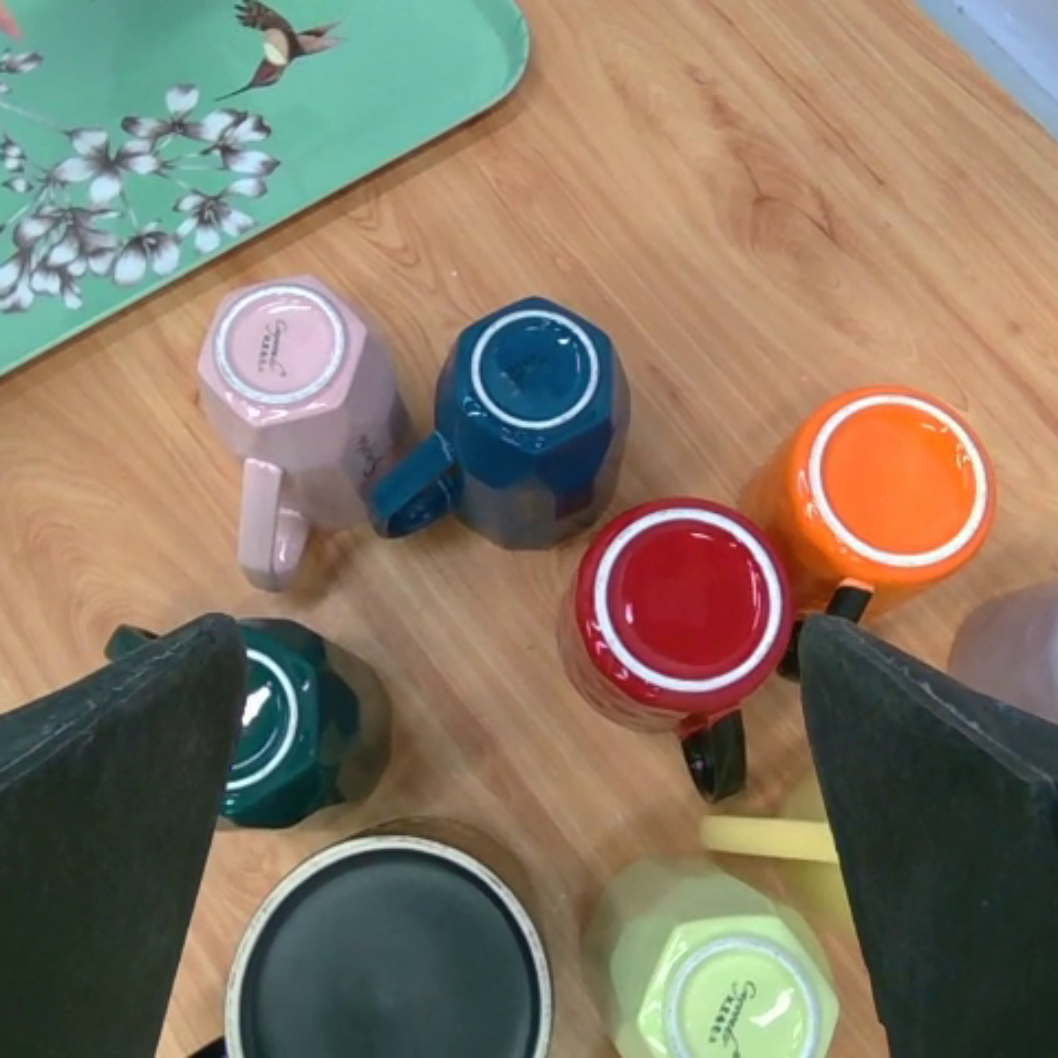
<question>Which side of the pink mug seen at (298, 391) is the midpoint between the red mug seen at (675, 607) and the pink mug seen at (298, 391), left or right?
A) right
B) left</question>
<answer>A)</answer>
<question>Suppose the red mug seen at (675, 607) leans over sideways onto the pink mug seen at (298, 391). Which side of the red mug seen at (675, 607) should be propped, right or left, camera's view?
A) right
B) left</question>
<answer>B)</answer>
